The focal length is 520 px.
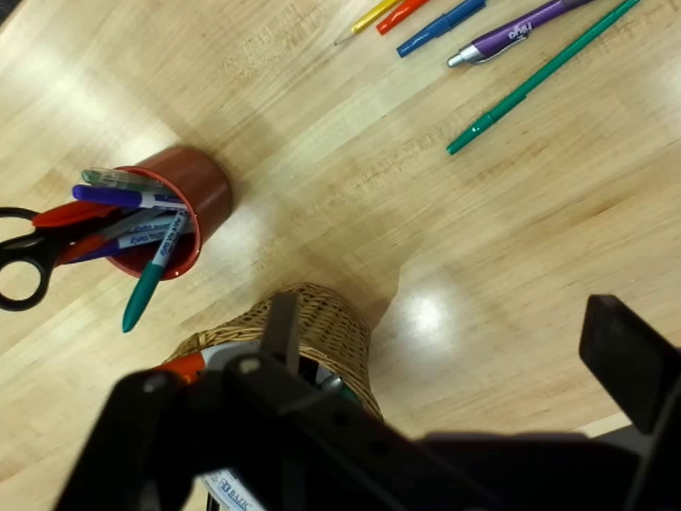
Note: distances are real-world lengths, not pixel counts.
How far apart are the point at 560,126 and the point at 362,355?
233mm

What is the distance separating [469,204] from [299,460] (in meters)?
0.349

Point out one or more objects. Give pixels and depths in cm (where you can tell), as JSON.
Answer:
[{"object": "basket", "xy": [335, 327], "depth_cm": 42.2}, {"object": "white edge lettered BAZIC", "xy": [234, 491]}]

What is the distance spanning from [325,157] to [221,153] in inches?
3.49

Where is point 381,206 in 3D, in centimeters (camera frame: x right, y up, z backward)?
(3.4, 4.1, -42.8)

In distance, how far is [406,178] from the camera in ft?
1.359

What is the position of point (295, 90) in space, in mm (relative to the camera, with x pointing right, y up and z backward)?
(-35, 127, -401)

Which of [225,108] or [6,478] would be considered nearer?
[225,108]

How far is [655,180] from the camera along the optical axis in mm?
381

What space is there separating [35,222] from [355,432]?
0.328 m

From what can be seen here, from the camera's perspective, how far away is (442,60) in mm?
372

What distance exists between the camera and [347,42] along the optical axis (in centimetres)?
37.8

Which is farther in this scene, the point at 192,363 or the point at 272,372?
the point at 192,363

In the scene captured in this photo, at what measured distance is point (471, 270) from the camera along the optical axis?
43.9cm

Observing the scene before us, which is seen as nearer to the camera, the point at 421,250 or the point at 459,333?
the point at 421,250

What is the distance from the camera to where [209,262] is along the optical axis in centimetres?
48.4

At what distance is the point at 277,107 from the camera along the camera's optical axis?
409 millimetres

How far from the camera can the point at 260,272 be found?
1.569 feet
